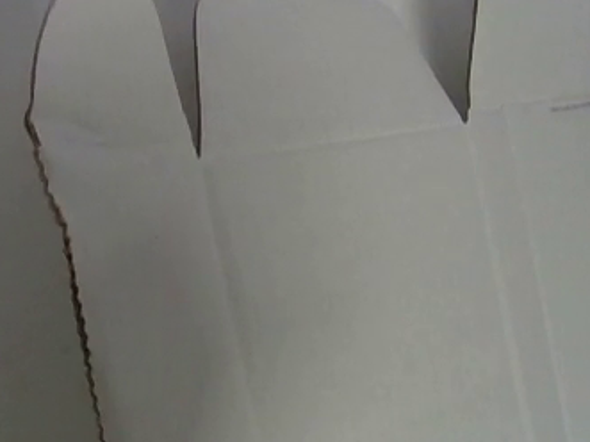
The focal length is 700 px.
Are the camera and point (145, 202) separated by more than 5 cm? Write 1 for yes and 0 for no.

1

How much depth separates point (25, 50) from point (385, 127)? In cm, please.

6.2 cm

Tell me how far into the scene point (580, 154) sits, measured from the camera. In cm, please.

25.4 cm

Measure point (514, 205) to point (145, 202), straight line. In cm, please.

13.0 cm

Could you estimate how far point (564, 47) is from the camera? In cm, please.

25.5 cm

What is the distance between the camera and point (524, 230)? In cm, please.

22.3 cm

